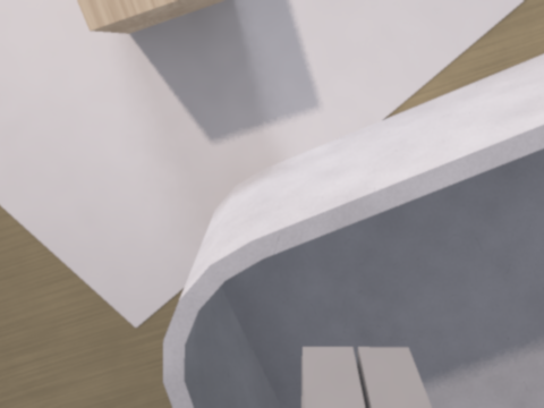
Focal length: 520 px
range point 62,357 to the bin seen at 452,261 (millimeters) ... 196
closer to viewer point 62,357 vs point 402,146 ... point 402,146
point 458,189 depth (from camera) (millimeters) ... 228
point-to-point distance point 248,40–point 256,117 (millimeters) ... 32
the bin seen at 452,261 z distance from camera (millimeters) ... 239
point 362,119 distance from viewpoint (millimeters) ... 223
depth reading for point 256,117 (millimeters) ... 223
